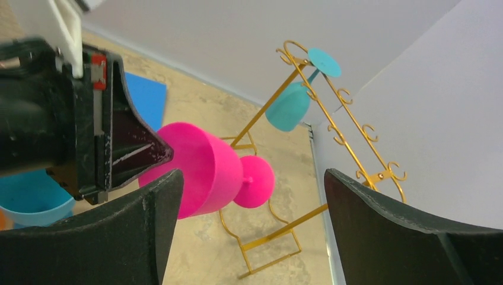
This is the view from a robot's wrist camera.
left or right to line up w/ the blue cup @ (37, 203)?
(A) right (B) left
(B)

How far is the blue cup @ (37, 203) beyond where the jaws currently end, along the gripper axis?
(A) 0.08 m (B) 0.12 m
(A)

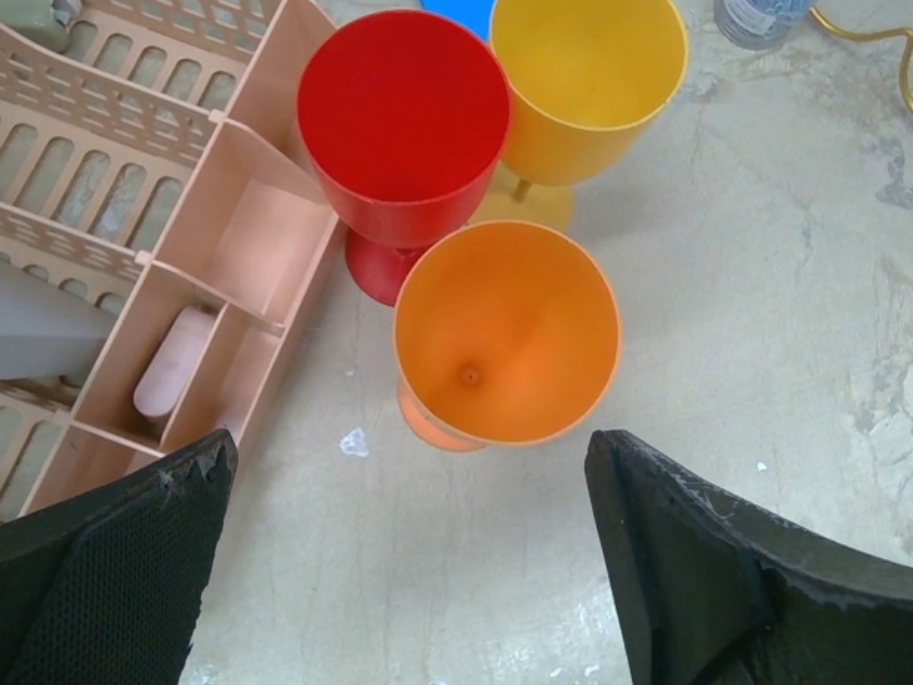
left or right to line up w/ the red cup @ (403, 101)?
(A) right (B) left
(B)

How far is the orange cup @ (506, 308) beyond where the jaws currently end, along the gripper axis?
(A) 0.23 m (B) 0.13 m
(B)

